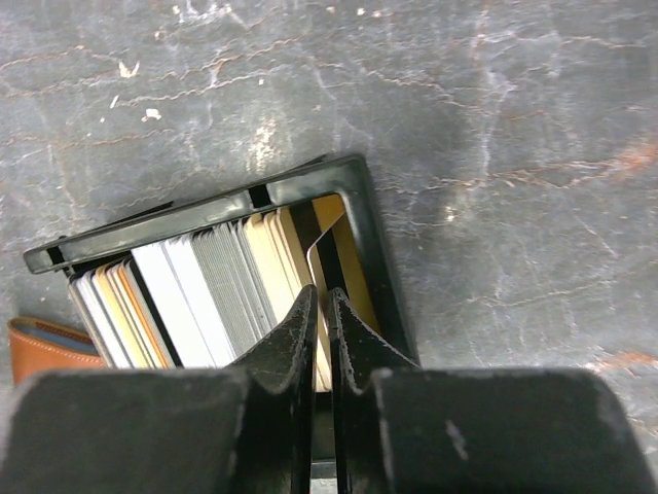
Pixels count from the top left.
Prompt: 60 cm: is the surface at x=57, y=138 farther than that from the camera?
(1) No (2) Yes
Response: 1

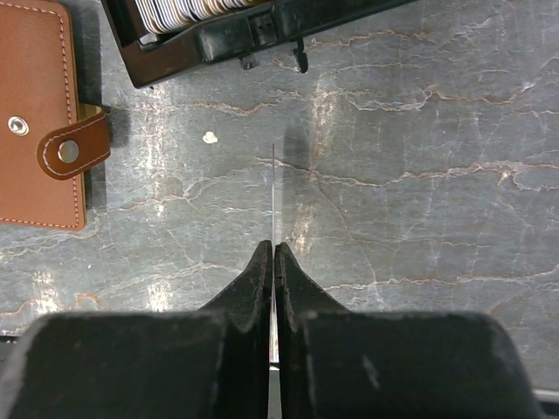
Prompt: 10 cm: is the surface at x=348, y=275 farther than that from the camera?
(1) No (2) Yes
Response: 2

